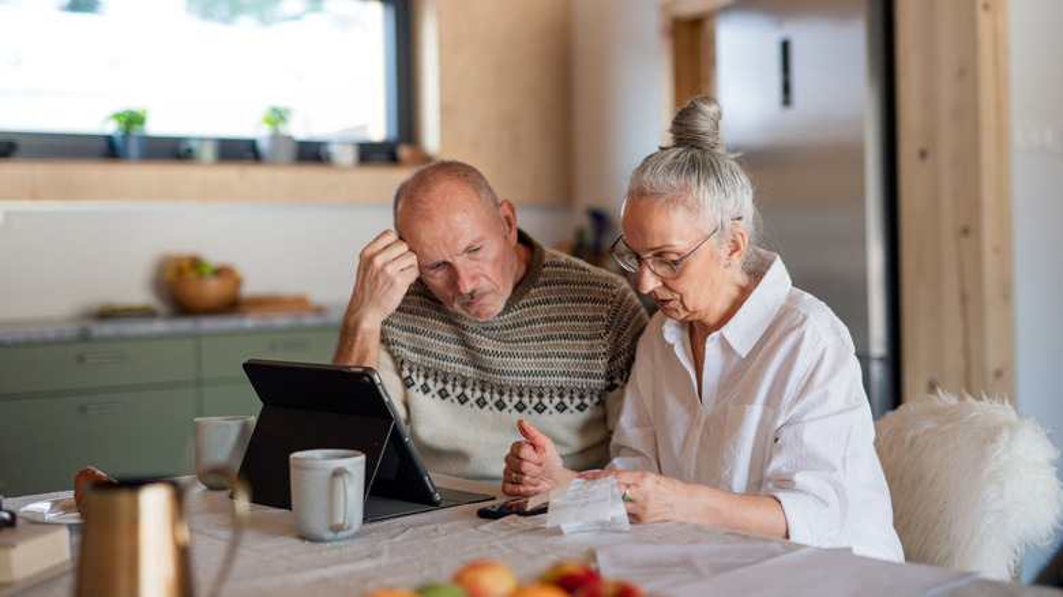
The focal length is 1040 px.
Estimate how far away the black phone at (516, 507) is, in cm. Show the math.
Edges: (476, 511), (548, 505)
Actual size across the view ≈ 10.0 cm
Apparent size = √((548 − 476)² + (511 − 505)²) = 72 px
Depth = focal length × actual size / apparent size = 1040 × 10.0 / 72 = 144.4 cm
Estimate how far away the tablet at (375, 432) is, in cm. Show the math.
Edges: (244, 479), (494, 497)
Actual size across the view ≈ 36.8 cm
Apparent size = √((494 − 244)² + (497 − 479)²) = 251 px
Depth = focal length × actual size / apparent size = 1040 × 36.8 / 251 = 152.5 cm
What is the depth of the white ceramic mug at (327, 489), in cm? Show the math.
Edges: (327, 448), (327, 542)
Actual size across the view ≈ 11.6 cm
Apparent size = 542 − 448 = 94 px
Depth = focal length × actual size / apparent size = 1040 × 11.6 / 94 = 128.3 cm
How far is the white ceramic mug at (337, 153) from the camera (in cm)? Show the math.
Edges: (320, 154), (359, 154)
Actual size across the view ≈ 17.1 cm
Apparent size = 359 − 320 = 39 px
Depth = focal length × actual size / apparent size = 1040 × 17.1 / 39 = 456.0 cm
